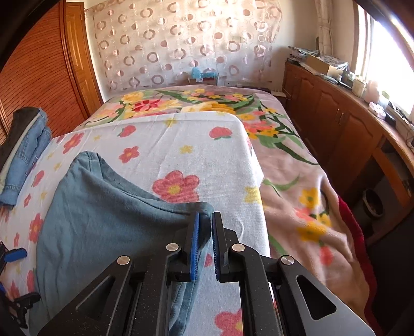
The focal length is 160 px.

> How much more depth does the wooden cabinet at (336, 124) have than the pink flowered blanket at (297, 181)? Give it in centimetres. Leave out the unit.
37.5
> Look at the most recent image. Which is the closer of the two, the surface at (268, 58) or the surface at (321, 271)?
surface at (321, 271)
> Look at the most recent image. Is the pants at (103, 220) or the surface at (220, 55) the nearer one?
pants at (103, 220)
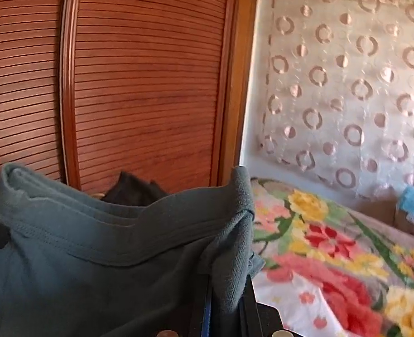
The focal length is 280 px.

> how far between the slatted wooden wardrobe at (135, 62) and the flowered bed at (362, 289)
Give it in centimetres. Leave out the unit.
101.3
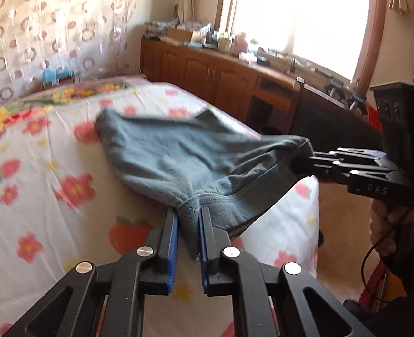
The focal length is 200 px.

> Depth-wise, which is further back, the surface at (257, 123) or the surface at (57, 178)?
surface at (257, 123)
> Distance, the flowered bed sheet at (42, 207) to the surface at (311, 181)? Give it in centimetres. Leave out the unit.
41.5
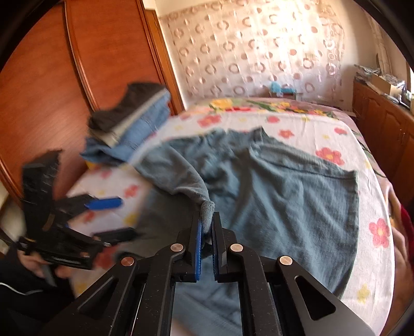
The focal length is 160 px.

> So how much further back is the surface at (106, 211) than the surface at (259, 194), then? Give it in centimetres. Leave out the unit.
4.6
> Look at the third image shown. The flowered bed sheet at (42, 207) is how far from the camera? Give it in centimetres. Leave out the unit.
17.7
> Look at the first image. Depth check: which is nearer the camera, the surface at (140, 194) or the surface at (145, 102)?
surface at (140, 194)
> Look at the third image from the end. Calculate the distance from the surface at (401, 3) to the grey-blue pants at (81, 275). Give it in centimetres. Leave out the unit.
204.1
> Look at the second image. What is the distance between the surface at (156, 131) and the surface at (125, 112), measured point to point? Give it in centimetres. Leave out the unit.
15.5
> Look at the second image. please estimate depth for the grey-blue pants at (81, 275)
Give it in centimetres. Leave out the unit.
12.3
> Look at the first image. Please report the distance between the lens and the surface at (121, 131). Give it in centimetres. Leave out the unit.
28.5
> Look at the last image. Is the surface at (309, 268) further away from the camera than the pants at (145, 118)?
no
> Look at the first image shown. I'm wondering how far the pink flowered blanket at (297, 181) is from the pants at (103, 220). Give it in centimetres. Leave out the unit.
54.2
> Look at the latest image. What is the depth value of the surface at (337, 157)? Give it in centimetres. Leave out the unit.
21.5
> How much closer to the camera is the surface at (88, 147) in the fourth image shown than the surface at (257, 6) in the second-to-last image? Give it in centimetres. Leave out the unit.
103.8
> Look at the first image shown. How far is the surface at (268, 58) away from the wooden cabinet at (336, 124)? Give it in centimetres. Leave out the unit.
111.7
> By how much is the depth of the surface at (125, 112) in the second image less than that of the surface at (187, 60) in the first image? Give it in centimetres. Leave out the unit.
60.4
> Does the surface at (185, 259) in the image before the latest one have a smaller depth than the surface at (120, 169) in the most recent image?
yes
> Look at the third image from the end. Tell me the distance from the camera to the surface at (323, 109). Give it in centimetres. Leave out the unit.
179.6
